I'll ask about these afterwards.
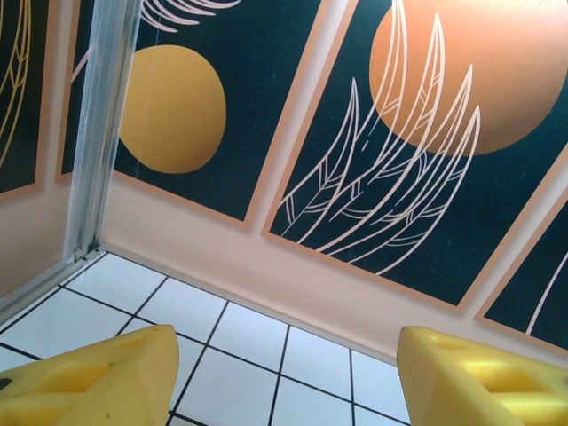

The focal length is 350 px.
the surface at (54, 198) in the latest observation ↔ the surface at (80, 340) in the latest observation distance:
21 cm
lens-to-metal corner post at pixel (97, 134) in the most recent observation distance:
49 cm
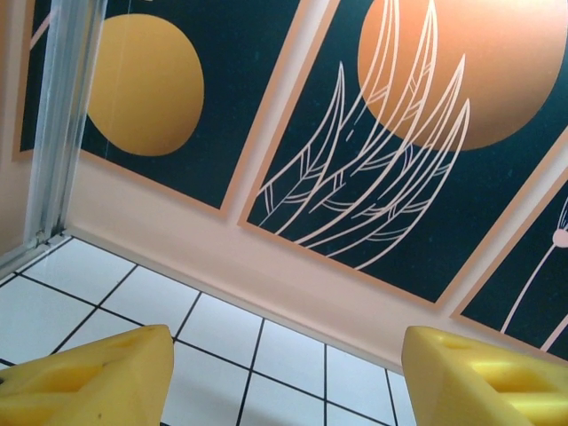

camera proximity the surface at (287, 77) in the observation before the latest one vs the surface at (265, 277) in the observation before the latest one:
the surface at (287, 77) in the observation before the latest one
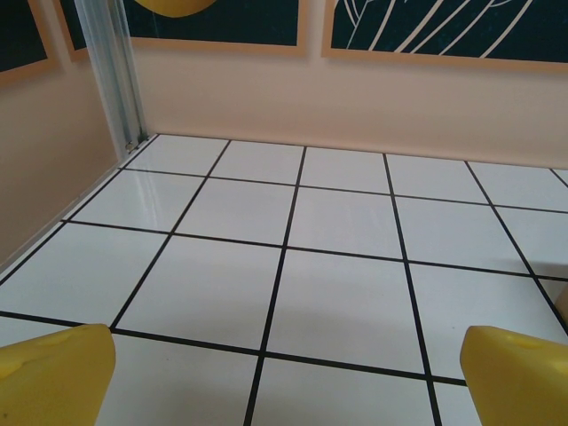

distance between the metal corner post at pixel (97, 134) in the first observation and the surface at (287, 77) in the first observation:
28 cm
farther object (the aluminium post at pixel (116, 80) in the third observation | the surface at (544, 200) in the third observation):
the aluminium post at pixel (116, 80) in the third observation
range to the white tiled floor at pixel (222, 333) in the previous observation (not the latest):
46 cm
